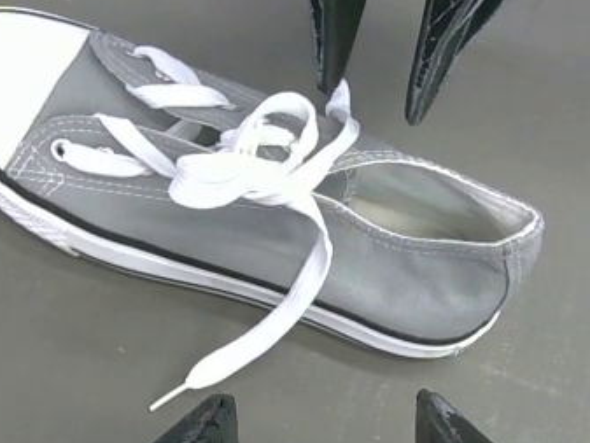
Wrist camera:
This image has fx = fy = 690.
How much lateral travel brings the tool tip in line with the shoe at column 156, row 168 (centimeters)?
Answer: left: 6.5 cm
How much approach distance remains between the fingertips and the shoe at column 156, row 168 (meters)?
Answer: 0.132 m
